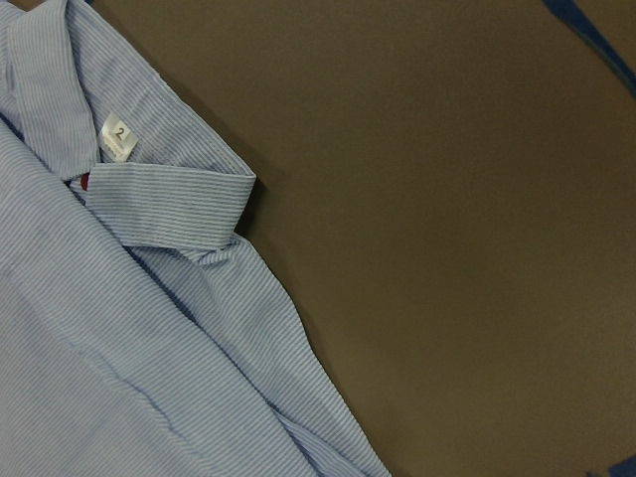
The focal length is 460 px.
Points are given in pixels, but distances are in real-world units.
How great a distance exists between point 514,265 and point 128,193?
8.92 inches

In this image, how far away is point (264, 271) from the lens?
0.880 ft

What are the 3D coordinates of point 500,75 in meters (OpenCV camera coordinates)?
(0.090, -0.081, 0.229)

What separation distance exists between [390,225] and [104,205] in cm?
17.8

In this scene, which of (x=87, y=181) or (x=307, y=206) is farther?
(x=87, y=181)

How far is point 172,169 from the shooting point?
0.899 feet

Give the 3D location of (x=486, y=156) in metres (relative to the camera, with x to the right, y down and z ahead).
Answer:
(0.086, -0.041, 0.235)

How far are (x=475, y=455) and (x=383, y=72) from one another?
0.217m

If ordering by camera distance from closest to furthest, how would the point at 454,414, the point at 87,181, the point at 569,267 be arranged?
1. the point at 569,267
2. the point at 454,414
3. the point at 87,181

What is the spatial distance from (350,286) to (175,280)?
108 millimetres

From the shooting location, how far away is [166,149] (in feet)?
0.900

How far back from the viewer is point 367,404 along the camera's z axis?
0.269 metres

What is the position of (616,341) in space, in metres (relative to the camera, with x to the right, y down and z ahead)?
(0.150, 0.053, 0.231)

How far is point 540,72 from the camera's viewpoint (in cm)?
22.4

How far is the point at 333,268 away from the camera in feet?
0.863

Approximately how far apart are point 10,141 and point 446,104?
0.892ft

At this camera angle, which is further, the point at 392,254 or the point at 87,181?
the point at 87,181

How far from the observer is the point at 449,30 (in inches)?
9.12

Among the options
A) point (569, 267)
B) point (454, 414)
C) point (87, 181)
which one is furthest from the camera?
point (87, 181)

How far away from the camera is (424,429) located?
262 mm

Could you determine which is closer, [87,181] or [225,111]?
[225,111]

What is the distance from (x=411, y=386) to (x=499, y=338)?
0.055 m

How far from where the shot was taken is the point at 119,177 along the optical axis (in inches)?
11.15
